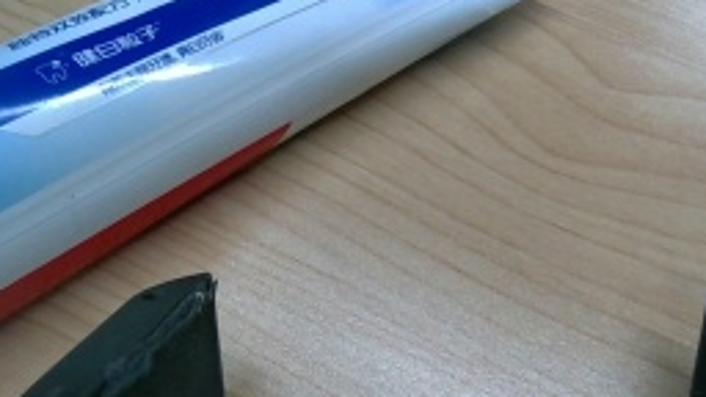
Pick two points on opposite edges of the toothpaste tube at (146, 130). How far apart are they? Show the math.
True size ≈ 3.7 cm
Edges: (75, 14), (189, 200)
Size in pixels = √((189 - 75)² + (200 - 14)²) = 218 px
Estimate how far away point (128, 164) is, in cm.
10.2
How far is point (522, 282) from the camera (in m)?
0.11
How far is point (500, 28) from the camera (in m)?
0.15
